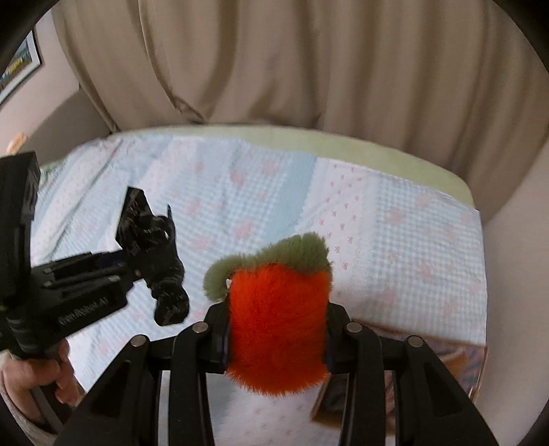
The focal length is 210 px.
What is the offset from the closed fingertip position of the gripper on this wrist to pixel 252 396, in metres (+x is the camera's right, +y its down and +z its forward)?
(-0.048, 0.292, 0.194)

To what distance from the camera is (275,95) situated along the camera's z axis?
64.2 centimetres

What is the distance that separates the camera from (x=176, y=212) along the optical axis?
1.823 feet

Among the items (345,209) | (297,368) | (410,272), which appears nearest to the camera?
(297,368)

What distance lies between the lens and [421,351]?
0.055 meters

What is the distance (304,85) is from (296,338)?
0.759 meters

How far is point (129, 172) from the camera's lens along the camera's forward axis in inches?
26.93

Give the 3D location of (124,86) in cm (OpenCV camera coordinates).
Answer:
(-75.2, -72.3, 65.4)

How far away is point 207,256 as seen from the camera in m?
0.481

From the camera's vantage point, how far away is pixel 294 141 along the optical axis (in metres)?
0.661

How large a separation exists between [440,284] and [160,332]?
0.668 metres

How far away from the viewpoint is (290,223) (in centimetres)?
50.6

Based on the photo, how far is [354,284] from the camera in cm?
41.7

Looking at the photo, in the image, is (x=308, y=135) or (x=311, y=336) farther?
(x=308, y=135)

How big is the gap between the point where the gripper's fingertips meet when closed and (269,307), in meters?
0.050

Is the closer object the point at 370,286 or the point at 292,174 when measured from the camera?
the point at 370,286

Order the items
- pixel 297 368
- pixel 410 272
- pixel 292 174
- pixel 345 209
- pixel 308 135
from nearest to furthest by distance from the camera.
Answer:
pixel 297 368
pixel 410 272
pixel 345 209
pixel 292 174
pixel 308 135

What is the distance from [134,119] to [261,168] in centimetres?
89.3

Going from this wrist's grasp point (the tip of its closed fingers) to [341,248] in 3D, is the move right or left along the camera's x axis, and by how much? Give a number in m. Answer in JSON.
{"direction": "right", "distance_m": 0.148}

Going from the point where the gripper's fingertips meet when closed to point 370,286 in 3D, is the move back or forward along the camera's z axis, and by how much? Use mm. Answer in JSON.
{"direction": "forward", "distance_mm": 280}

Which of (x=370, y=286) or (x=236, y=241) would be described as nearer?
(x=370, y=286)

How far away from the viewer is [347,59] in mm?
452

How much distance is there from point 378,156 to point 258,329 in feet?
2.268

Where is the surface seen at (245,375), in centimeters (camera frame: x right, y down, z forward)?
(-1.3, 6.1, 7.3)

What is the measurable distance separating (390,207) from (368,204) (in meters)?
0.067

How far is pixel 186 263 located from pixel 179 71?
69.1cm

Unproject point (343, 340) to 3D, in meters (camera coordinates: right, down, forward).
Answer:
(0.027, 0.043, 0.072)
